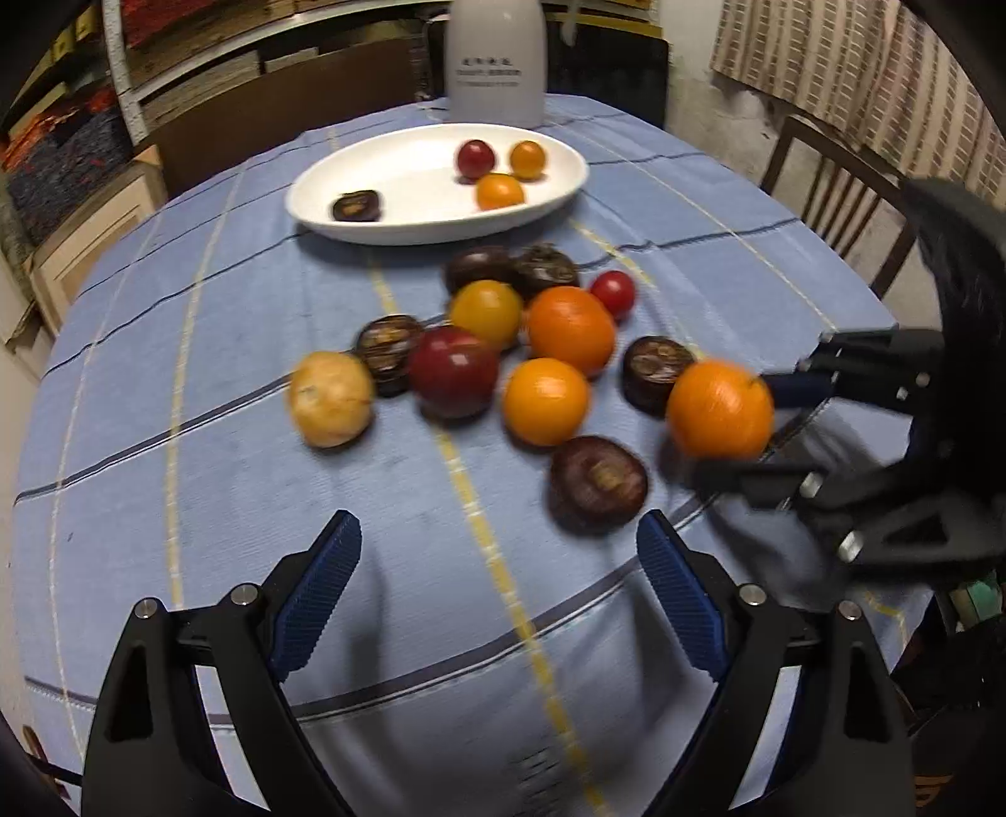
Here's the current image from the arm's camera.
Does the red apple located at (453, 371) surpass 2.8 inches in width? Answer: no
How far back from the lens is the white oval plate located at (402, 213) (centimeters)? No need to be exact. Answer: Close to 27 centimeters.
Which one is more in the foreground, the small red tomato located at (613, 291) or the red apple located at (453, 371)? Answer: The red apple.
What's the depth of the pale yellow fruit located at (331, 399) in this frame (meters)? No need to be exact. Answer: Somewhere near 0.15 meters.
